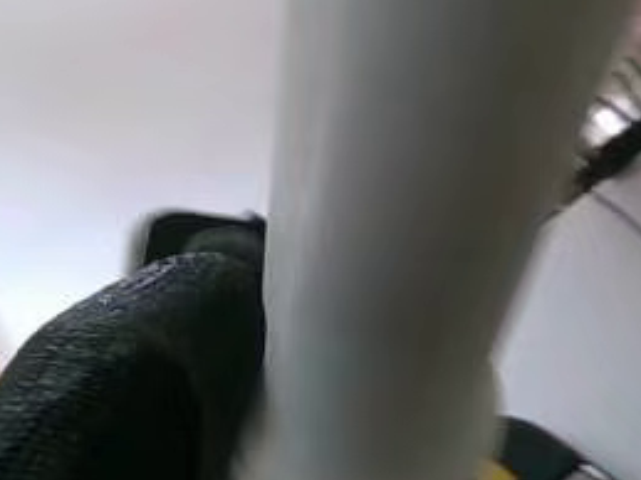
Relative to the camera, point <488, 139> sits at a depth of 67 millimetres.
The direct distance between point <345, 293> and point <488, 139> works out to 21 millimetres.
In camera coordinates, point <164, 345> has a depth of 79 millimetres.
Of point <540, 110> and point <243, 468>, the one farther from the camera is point <243, 468>.
